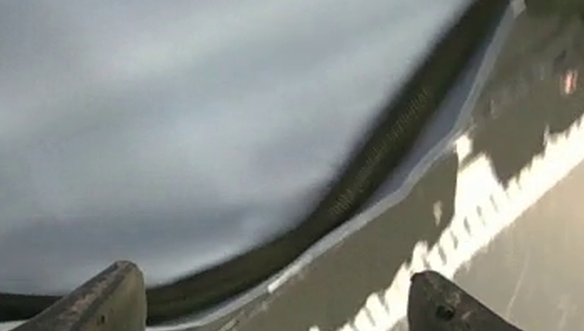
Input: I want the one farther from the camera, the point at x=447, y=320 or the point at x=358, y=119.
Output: the point at x=358, y=119
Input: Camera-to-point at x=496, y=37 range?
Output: 10.9 inches
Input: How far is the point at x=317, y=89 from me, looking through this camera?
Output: 10.4 inches
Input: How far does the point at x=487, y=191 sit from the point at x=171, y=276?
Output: 8.7 inches
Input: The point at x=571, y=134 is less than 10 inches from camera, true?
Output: no
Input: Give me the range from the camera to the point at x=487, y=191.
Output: 16.2 inches
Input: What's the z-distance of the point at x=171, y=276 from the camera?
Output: 9.9 inches
